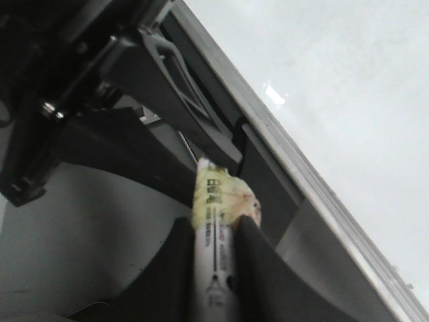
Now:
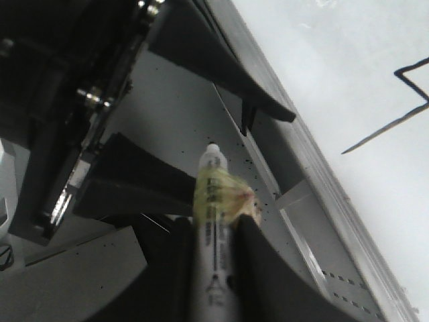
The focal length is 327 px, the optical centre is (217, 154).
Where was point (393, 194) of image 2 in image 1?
[370, 181]
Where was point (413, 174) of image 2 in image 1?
[383, 161]
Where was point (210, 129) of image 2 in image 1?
hidden
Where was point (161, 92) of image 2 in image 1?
hidden
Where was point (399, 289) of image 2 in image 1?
[391, 268]
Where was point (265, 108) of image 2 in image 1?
moved
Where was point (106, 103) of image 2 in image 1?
moved
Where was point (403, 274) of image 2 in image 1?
[391, 253]
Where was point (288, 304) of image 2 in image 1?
on the gripper
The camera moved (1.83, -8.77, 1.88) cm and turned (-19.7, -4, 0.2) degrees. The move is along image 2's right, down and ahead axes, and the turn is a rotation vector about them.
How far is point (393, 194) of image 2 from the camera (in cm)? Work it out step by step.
In image 1: (370, 181)
Lens distortion: small
Without the rotation = (370, 181) rotated by (19.7, 4, -0.2) degrees = (404, 65)
Disparity in y = 65 - 194 = -129 px
Pixels from centre = 65 - 154 = -89 px
Depth = (focal length × move down - pixels from centre × move ahead) / disparity = (327 × (-8.77) - (-89) × 1.88) / (-129) = (-2867.79 - (-167.32)) / (-129) = -2700.47 / (-129) = 20.9 cm
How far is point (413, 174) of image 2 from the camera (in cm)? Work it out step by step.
In image 1: (383, 161)
Lens distortion: small
Without the rotation = (383, 161) rotated by (19.7, 4, -0.2) degrees = (423, 42)
Disparity in y = 42 - 174 = -132 px
Pixels from centre = 42 - 154 = -112 px
Depth = (focal length × move down - pixels from centre × move ahead) / disparity = (327 × (-8.77) - (-112) × 1.88) / (-132) = (-2867.79 - (-210.56)) / (-132) = -2657.23 / (-132) = 20.1 cm
